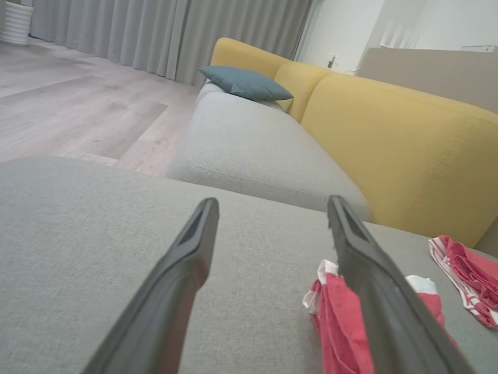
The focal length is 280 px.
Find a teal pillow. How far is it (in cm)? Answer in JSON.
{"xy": [241, 82], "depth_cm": 168.0}
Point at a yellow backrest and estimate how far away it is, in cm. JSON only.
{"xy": [431, 153], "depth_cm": 70.7}
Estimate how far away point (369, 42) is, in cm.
181.8
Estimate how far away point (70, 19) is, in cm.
305.7
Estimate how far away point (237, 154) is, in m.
0.73
